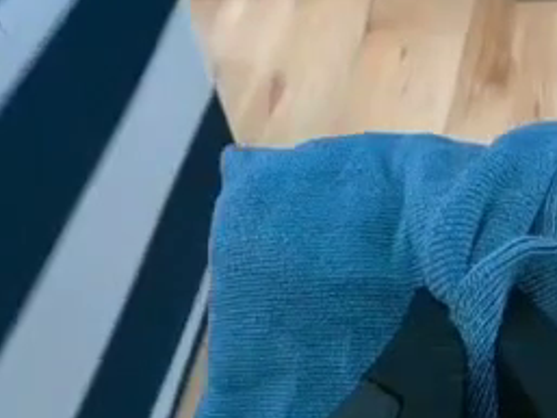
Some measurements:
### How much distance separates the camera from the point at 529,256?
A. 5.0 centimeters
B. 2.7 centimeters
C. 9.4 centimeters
C

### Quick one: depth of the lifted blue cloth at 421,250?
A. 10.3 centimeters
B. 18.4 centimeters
A

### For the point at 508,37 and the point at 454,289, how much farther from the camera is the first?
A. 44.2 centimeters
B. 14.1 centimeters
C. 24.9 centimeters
A

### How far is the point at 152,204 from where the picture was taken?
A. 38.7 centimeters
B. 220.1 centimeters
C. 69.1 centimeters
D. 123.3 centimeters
A

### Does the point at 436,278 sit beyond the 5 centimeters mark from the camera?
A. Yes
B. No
A

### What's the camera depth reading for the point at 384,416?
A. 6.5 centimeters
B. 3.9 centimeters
A

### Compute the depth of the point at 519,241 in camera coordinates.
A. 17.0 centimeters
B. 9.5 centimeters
B

